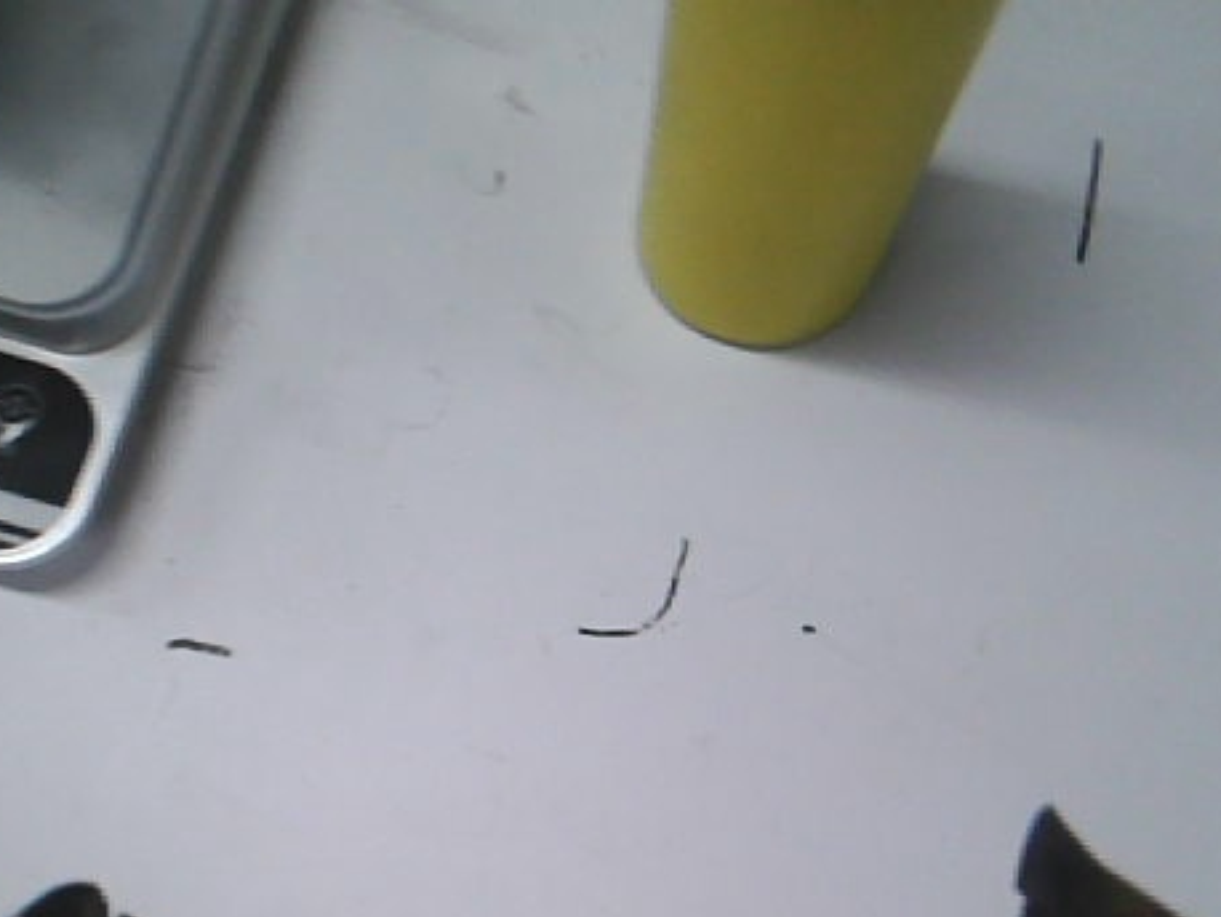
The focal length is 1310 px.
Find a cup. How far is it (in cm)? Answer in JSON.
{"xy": [803, 107], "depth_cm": 25.1}
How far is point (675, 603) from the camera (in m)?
0.32
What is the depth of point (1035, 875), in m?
0.11
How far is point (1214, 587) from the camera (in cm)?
32.9
